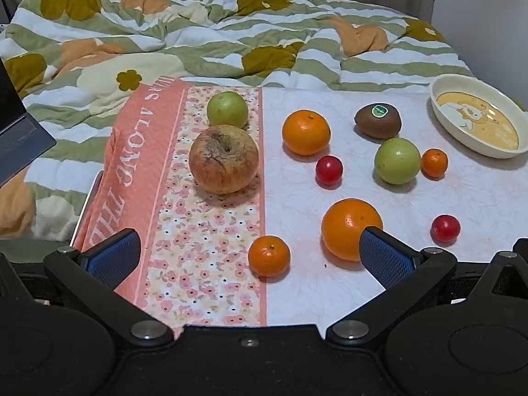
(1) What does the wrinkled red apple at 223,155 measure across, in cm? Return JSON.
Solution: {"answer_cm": 6.9}
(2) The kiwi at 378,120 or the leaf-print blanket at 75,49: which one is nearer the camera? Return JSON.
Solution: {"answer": "kiwi"}
